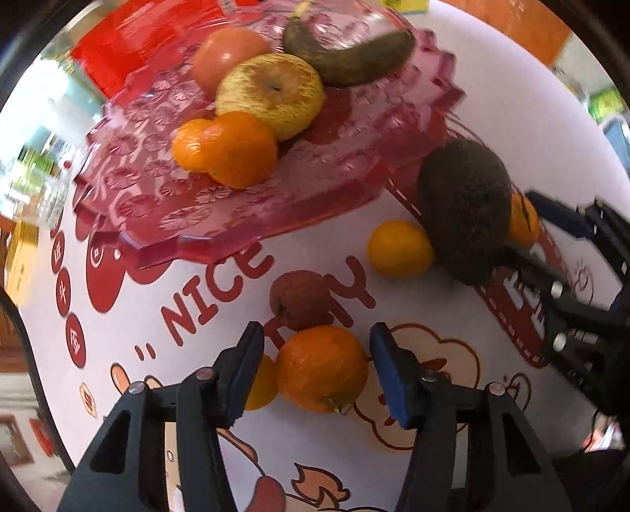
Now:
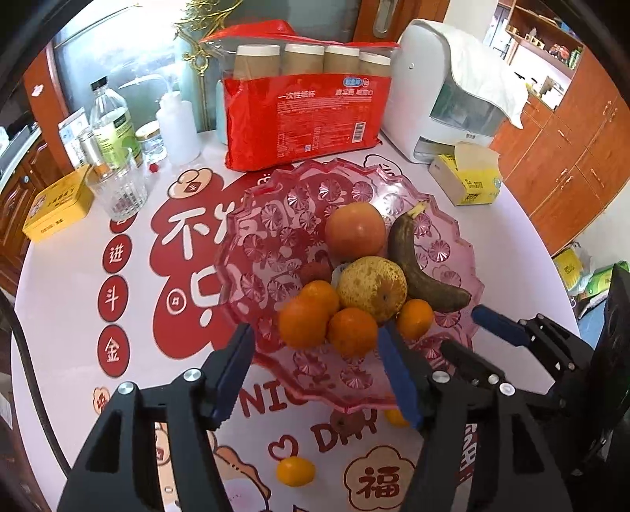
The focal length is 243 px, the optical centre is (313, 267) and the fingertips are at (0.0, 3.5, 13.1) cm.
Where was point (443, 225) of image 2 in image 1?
[345, 10]
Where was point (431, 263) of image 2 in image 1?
[348, 44]
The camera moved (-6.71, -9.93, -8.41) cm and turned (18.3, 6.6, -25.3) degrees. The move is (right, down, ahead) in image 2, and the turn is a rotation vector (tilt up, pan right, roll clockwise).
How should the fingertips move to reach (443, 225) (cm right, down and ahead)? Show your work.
Same point in image 1: (345, 10)
Lens distortion: too large to triangulate
Depth ≈ 27.0 cm
Right of the camera ≈ 16.3 cm
Down from the camera ≈ -5.2 cm
From the fingertips = (right, down, depth) − fingertips = (16.3, -5.2, 27.0) − (0.0, 3.5, 13.1) = (16.3, -8.7, 13.9) cm
Between the fingers? no
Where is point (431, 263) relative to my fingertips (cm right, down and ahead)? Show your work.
Same point in image 1: (348, 44)
Lens distortion: too large to triangulate
Depth ≈ 27.3 cm
Right of the camera ≈ 14.5 cm
Down from the camera ≈ -0.4 cm
From the fingertips = (right, down, depth) − fingertips = (14.5, -0.4, 27.3) − (0.0, 3.5, 13.1) = (14.5, -3.9, 14.2) cm
Between the fingers? no
